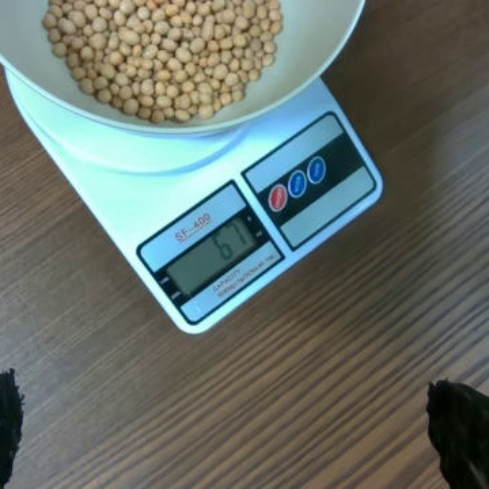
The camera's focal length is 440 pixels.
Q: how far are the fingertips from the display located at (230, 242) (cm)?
16.0 cm

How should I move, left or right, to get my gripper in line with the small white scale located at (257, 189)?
right

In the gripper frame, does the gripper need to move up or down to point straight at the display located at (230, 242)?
down

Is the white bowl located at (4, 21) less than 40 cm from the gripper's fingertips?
yes

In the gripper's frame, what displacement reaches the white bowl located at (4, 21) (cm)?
left: 9.4 cm; up: 7.6 cm; forward: 13.1 cm

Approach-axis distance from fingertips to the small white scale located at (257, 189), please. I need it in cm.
17.0 cm

